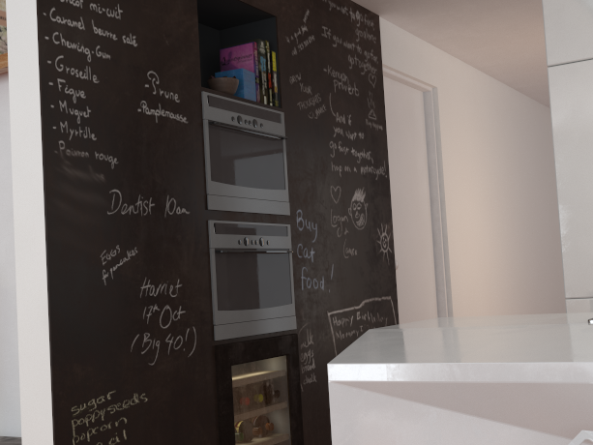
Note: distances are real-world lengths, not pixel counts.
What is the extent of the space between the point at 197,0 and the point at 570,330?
2.38 metres

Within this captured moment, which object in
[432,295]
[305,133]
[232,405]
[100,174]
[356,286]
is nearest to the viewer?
[100,174]

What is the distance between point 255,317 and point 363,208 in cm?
116

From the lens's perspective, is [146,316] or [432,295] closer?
[146,316]

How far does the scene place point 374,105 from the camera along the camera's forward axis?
184 inches

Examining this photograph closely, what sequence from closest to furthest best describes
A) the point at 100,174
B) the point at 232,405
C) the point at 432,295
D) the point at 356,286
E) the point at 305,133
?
the point at 100,174, the point at 232,405, the point at 305,133, the point at 356,286, the point at 432,295

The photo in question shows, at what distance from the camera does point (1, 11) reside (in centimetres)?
341

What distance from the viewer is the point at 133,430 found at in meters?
2.88

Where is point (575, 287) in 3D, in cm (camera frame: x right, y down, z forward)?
(107, 25, 327)

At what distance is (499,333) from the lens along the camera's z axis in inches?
72.5

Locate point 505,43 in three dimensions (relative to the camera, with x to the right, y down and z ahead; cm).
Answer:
(136, -116, 553)

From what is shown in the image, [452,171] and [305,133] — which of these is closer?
[305,133]

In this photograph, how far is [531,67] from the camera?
20.4ft

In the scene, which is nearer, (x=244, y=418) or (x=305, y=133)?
(x=244, y=418)

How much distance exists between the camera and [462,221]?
18.7 feet

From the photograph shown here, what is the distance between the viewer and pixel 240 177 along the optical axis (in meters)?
3.52

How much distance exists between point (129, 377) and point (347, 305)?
5.12 ft

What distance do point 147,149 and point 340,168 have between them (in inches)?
56.2

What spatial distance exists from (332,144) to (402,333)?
2311 mm

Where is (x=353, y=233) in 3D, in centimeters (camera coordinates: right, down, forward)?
(29, 6, 433)

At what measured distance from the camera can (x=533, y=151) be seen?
286 inches

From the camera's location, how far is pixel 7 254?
3.53m

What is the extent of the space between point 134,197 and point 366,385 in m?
1.59
